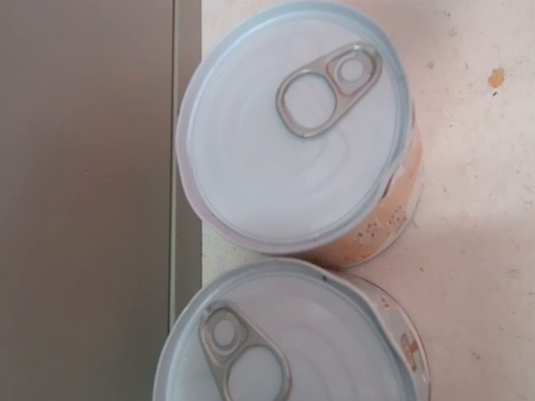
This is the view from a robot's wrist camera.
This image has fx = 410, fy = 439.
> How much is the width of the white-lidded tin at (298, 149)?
7.6 cm.
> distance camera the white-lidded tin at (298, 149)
12.2 cm.
